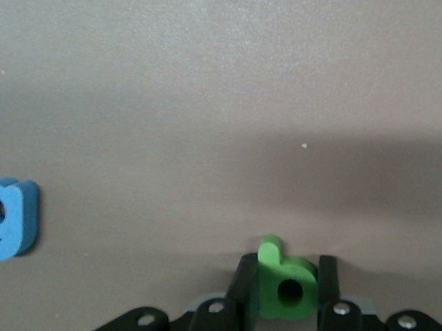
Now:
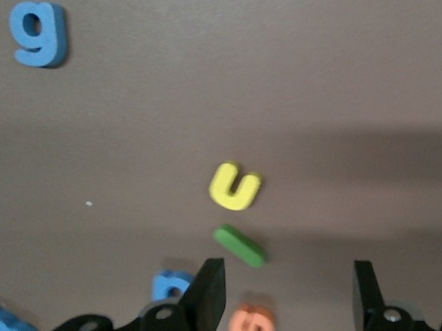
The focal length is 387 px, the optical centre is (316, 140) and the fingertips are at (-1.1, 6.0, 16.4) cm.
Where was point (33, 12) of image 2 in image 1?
out of view
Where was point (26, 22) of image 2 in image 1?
out of view
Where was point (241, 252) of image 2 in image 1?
out of view
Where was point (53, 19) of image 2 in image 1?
[21, 204]
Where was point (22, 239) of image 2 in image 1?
out of view
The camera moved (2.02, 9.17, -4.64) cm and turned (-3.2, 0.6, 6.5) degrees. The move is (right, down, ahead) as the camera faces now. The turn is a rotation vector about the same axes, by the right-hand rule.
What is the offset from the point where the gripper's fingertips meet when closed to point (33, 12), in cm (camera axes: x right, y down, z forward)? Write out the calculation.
Match in image 1: out of view, so can't triangulate
Depth by eye ≈ 19.5 cm
Right of the camera ≈ -14.5 cm
Down from the camera ≈ -6.6 cm
Offset = (right, down, depth) - fingertips = (-14.5, -6.6, 19.5) - (-1.1, 6.0, 16.4) = (-13.4, -12.6, 3.1) cm
Between the fingers? no
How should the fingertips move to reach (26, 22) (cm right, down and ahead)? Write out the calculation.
Match in image 1: out of view, so can't triangulate
Depth by eye ≈ 19.8 cm
Right of the camera ≈ -15.0 cm
Down from the camera ≈ -6.2 cm
Offset = (right, down, depth) - fingertips = (-15.0, -6.2, 19.8) - (-1.1, 6.0, 16.4) = (-13.9, -12.2, 3.4) cm
Between the fingers? no
